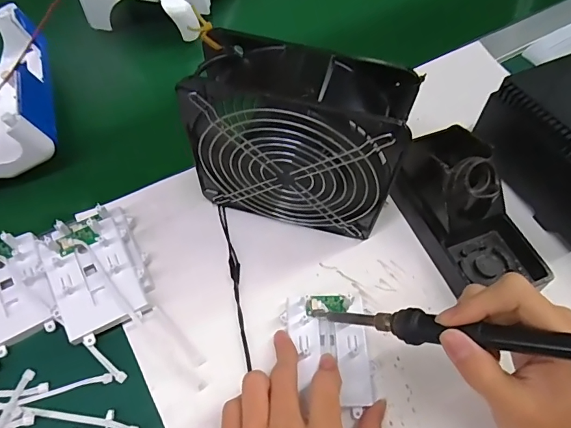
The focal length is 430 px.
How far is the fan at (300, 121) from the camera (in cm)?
33.2
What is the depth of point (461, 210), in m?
0.322
